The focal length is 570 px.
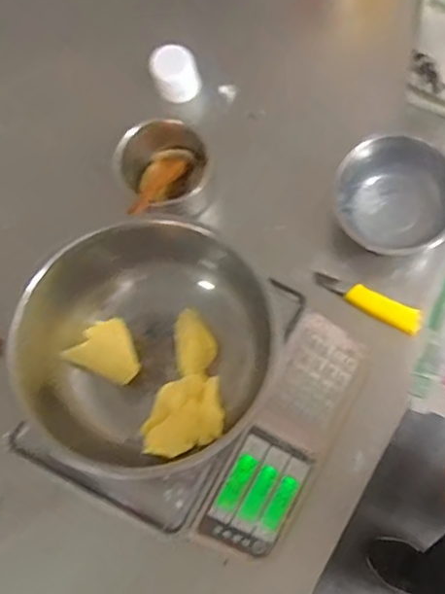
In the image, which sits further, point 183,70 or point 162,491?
point 183,70

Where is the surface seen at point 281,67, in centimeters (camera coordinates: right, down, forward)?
(11.9, -39.5, 110.1)

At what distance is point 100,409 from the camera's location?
699mm

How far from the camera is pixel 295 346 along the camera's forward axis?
2.380ft

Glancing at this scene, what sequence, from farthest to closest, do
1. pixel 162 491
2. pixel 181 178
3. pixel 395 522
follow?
pixel 395 522
pixel 181 178
pixel 162 491

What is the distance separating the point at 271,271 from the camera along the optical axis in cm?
85.9

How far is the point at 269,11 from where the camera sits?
3.585ft

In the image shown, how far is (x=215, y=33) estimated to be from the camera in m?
1.105

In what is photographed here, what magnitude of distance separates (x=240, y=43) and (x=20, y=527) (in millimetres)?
872

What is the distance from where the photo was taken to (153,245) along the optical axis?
70.2 centimetres

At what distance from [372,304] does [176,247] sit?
0.299 m

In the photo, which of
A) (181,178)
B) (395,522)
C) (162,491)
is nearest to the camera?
(162,491)

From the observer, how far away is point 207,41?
1.105m

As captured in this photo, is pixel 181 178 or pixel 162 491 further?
pixel 181 178

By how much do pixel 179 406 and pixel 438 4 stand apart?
60.0 centimetres

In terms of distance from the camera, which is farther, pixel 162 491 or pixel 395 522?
pixel 395 522

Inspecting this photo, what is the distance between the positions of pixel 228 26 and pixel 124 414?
28.86 inches

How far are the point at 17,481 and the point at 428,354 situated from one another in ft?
2.361

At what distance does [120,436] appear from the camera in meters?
0.672

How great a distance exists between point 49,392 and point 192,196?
36.7 centimetres

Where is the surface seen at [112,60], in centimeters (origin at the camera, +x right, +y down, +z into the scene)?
(-16.8, -38.1, 110.6)

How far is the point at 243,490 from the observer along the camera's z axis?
0.691m

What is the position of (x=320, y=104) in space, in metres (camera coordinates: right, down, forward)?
(0.188, -0.336, 1.092)
